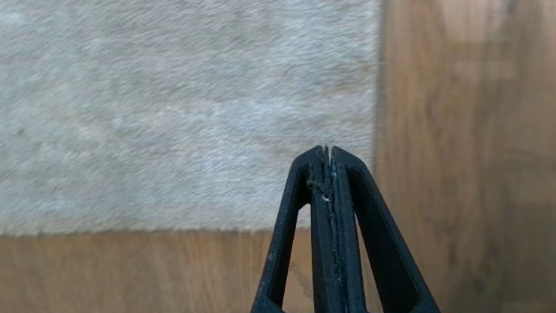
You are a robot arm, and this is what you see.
The 3D distance between the spot at (x=213, y=214) and the spot at (x=52, y=25) comes to 23 centimeters.
The spot at (x=52, y=25) appears at a camera distance of 44 centimeters.
The camera is separated from the spot at (x=213, y=214) by 49 centimeters.
Measured from the camera, the spot at (x=242, y=17) is 44 centimeters away.
Along the camera's viewing axis, the spot at (x=484, y=242) is 51 centimeters out.
